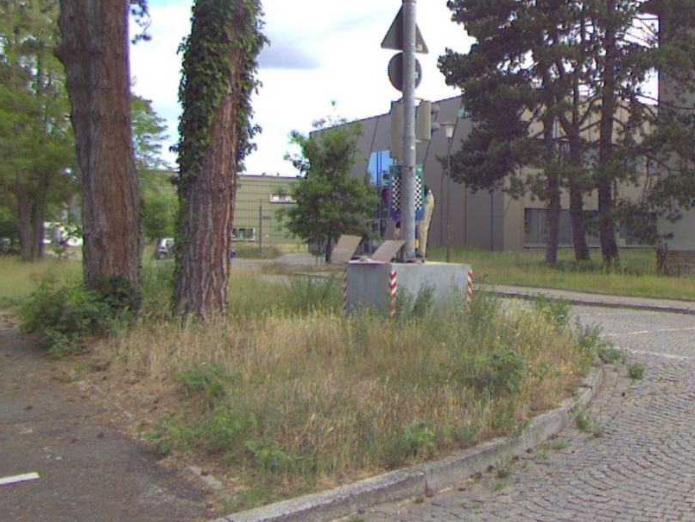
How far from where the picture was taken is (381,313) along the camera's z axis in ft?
36.8

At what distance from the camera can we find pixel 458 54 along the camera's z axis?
34.6m

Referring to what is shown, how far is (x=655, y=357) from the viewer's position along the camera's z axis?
34.0 feet

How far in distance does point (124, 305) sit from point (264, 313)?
186 centimetres

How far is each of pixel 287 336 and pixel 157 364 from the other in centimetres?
192

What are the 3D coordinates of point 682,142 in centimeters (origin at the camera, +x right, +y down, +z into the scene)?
(1339, -456, 3256)

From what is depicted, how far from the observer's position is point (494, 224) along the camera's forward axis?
49090 mm

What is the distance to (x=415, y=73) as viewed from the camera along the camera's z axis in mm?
12949

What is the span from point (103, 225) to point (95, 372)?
3262mm

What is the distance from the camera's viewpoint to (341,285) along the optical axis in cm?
1324

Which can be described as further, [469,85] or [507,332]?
[469,85]

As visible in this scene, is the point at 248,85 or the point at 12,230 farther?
the point at 12,230

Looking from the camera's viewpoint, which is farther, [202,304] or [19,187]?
[19,187]

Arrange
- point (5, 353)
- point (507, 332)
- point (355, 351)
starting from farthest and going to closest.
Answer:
point (507, 332)
point (5, 353)
point (355, 351)

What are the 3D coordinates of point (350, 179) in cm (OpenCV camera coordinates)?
(20, -364, 3973)

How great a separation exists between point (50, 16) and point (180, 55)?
6.64 feet

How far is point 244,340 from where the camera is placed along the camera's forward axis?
9555mm

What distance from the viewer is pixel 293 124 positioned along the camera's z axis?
1598 inches

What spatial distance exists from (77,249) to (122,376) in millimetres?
3580

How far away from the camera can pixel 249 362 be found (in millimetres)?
8355

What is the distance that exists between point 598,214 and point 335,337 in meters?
22.8

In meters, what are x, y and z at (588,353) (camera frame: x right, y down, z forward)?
(2.84, 1.05, 9.76)

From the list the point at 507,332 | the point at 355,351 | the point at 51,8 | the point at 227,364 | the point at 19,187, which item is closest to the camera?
the point at 227,364
